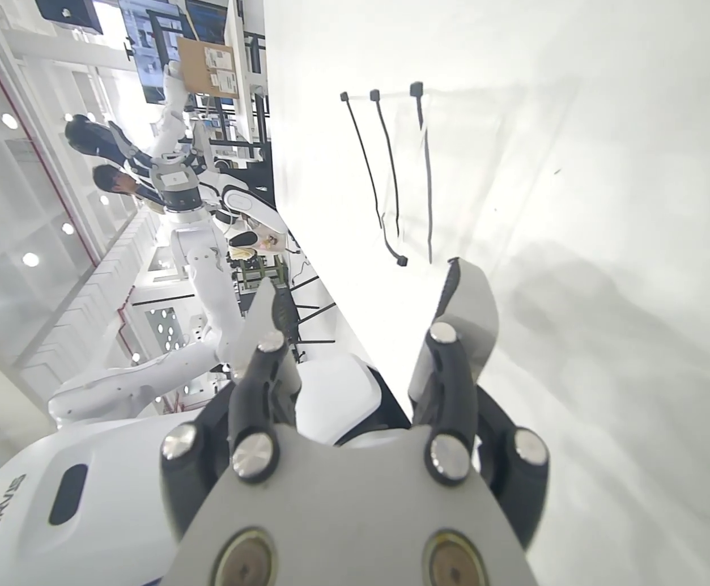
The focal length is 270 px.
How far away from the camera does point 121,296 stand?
15.207 feet

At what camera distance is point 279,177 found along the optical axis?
59.9 cm

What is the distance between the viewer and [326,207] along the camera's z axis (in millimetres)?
344

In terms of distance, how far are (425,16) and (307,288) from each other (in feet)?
11.511

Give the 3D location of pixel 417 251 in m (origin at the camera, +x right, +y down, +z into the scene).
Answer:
(0.048, -0.031, 0.186)

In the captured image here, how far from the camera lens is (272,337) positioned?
0.093m

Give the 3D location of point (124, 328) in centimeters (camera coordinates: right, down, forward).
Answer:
(-431.8, 66.6, 488.6)

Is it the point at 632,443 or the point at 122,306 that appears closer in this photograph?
the point at 632,443

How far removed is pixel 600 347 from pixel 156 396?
0.793 meters

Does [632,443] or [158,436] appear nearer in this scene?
[632,443]

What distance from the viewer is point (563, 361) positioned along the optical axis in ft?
0.359

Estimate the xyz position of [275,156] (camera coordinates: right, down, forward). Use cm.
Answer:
(-18.5, -32.7, 59.6)

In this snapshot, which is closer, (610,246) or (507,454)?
(507,454)

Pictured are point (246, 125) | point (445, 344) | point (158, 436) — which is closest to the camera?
point (445, 344)

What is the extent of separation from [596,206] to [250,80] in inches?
65.97

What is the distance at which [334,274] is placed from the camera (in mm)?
357

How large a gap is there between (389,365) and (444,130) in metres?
0.202

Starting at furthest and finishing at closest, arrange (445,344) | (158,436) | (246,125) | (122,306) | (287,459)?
(122,306) > (246,125) > (158,436) > (445,344) > (287,459)

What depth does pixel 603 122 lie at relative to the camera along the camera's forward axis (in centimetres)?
8.3

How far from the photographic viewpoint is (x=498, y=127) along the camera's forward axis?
115mm

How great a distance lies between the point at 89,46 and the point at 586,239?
6109 millimetres

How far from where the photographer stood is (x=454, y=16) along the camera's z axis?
0.123m

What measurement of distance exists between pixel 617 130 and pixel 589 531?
0.162 meters
